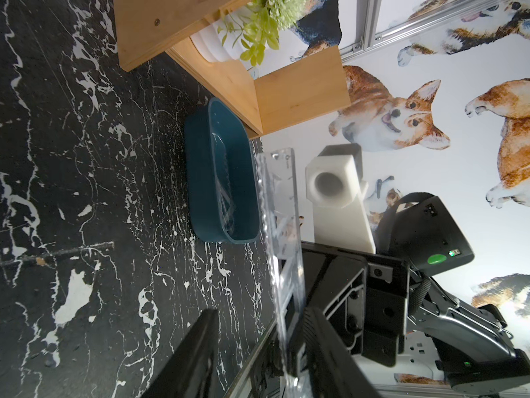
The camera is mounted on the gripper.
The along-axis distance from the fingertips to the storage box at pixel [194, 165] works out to 11 inches.
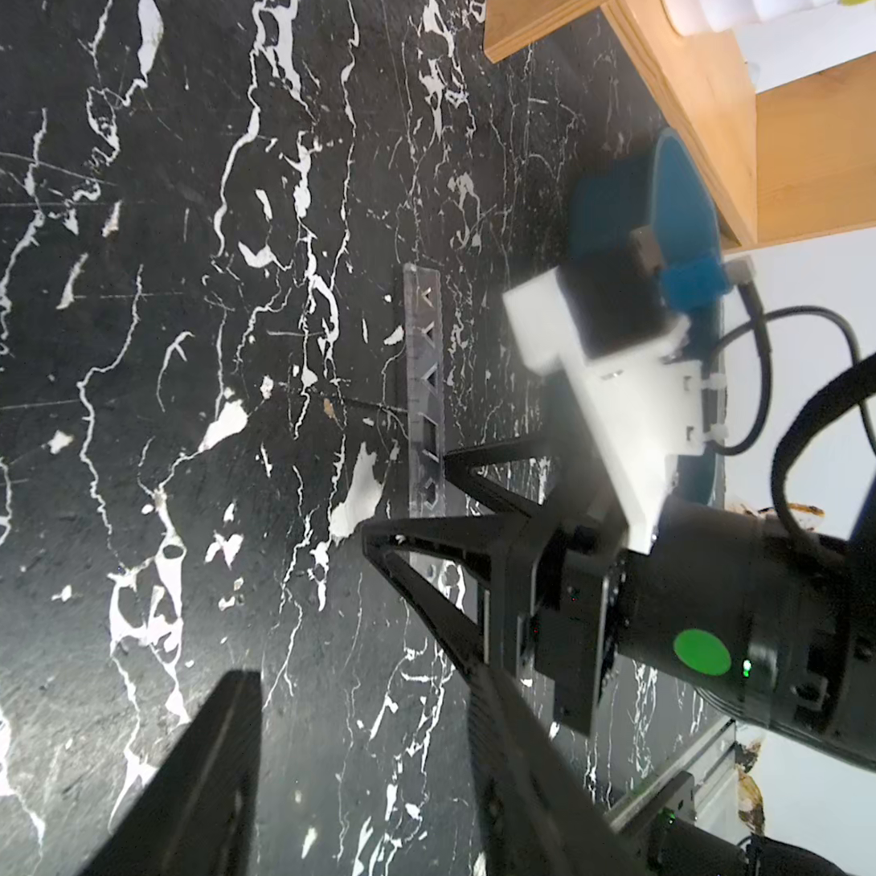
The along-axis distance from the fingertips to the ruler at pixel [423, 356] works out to 8 inches.
